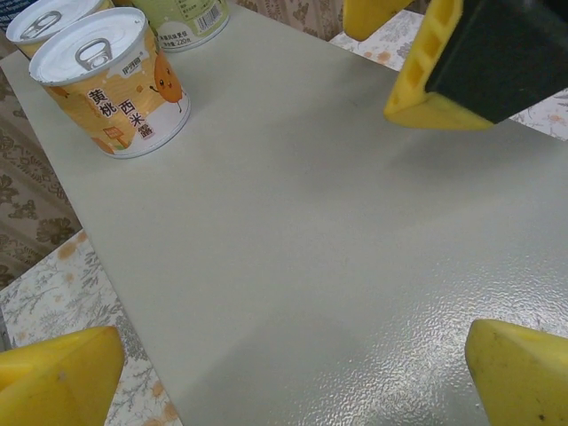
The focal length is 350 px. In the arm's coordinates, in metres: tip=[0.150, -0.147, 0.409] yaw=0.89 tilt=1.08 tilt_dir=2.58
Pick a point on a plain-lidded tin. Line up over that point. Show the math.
Plain-lidded tin: at (103, 68)
Spot straight below the gripper: (320, 374)
Gap right in the picture ≈ -0.099 m
Gap up in the picture ≈ 0.145 m
Picture right, in the arm's axes = (cos(yaw), sin(yaw)) = (cos(0.89), sin(0.89)) = (0.629, 0.777)
Picture up, in the arm's axes = (-sin(yaw), cos(yaw)) = (-0.777, 0.629)
Move = gap right × picture right + gap up × picture up = -0.099 × (0.629, 0.777) + 0.145 × (-0.777, 0.629) = (-0.175, 0.014) m
Goal = tip + move = (0.150, -0.147) + (-0.175, 0.014) = (-0.025, -0.133) m
Length of the move = √((-0.175)² + 0.014²) = 0.176 m
Lined up already (within 0.02 m)? 0.176 ≥ 0.02, so no
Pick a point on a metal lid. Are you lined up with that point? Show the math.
Metal lid: at (93, 43)
Spot straight below the gripper: (320, 374)
Gap right in the picture ≈ -0.116 m
Gap up in the picture ≈ 0.175 m
Picture right, in the arm's axes = (cos(yaw), sin(yaw)) = (cos(0.89), sin(0.89)) = (0.629, 0.777)
Picture up, in the arm's axes = (-sin(yaw), cos(yaw)) = (-0.777, 0.629)
Move = gap right × picture right + gap up × picture up = -0.116 × (0.629, 0.777) + 0.175 × (-0.777, 0.629) = (-0.209, 0.020) m
Goal = tip + move = (0.150, -0.147) + (-0.209, 0.020) = (-0.059, -0.127) m
Length of the move = √((-0.209)² + 0.020²) = 0.210 m
Lined up (within 0.02 m)? 0.210 ≥ 0.02, so no
